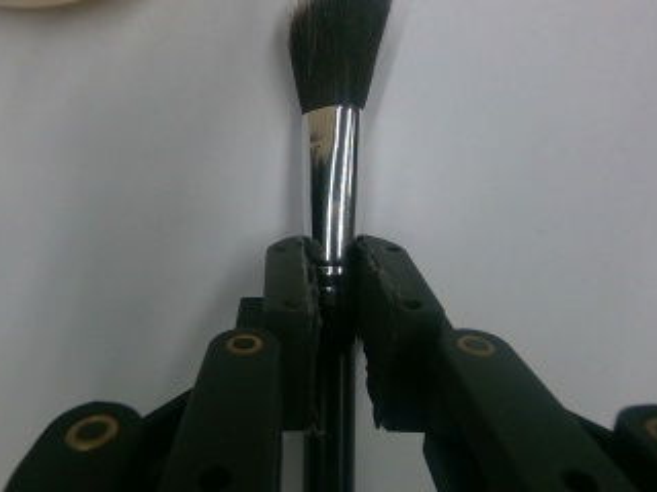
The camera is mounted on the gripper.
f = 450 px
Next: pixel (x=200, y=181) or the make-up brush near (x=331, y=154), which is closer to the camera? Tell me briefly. The nearer one is the make-up brush near (x=331, y=154).
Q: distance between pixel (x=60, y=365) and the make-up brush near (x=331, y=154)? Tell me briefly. Looks like 3.4 in.
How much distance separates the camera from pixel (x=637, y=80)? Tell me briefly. It's 4.9 in away.
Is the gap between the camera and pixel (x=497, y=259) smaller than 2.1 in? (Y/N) N.
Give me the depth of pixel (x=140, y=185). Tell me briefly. 4.4 in.
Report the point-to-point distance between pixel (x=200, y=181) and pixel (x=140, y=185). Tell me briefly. Roughly 0.6 in in a straight line.
